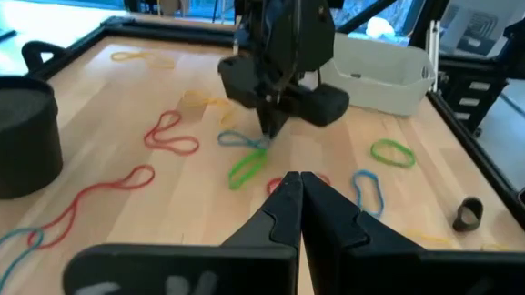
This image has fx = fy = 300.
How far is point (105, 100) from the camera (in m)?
0.484
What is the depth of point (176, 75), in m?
0.569
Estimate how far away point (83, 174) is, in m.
0.356
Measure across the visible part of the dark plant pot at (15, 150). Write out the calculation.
Actual size ≈ 13.7 cm
Edge pixels: (16, 76), (16, 197)
Apparent size = 197 - 76 = 121 px
